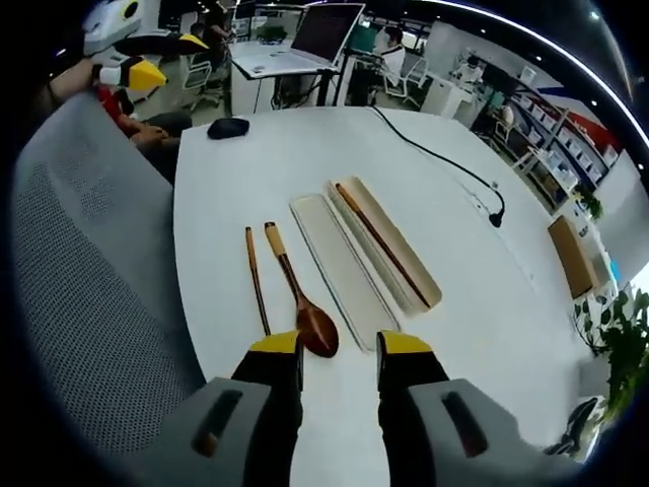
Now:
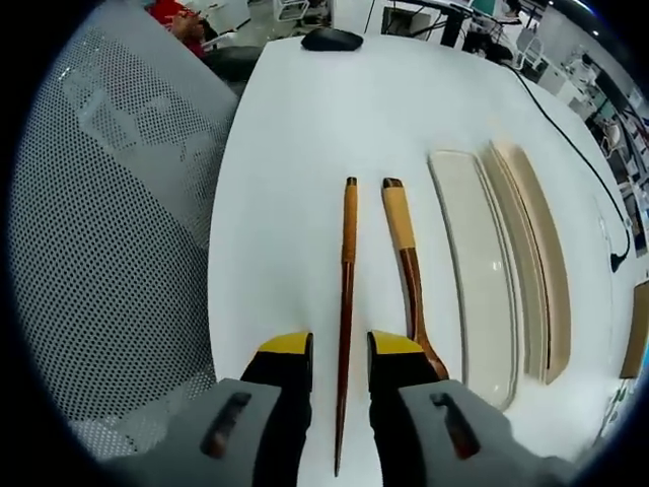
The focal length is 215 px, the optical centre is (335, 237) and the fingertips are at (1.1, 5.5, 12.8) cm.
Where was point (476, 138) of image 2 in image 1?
[324, 181]
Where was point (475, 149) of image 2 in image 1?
[323, 189]
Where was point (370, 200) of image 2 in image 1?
[259, 237]
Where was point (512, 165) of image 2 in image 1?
[350, 191]
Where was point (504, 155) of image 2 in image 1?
[343, 186]
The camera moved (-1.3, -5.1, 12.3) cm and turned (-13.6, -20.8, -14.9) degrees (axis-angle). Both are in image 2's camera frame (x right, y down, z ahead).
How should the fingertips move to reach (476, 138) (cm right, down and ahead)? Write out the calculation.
Same point in image 1: (324, 181)
Lens distortion: too large to triangulate
Estimated depth ≈ 18.0 cm
Right of the camera ≈ 15.4 cm
Down from the camera ≈ -10.9 cm
From the fingertips = (right, down, depth) − fingertips = (15.4, -10.9, 18.0) − (1.1, 5.5, 12.8) = (14.3, -16.4, 5.2) cm
Between the fingers? no
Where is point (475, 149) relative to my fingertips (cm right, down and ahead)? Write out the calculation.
Same point in image 1: (323, 189)
Lens distortion: too large to triangulate
Estimated depth ≈ 17.4 cm
Right of the camera ≈ 14.4 cm
Down from the camera ≈ -9.1 cm
From the fingertips = (right, down, depth) − fingertips = (14.4, -9.1, 17.4) − (1.1, 5.5, 12.8) = (13.3, -14.6, 4.6) cm
Between the fingers? no
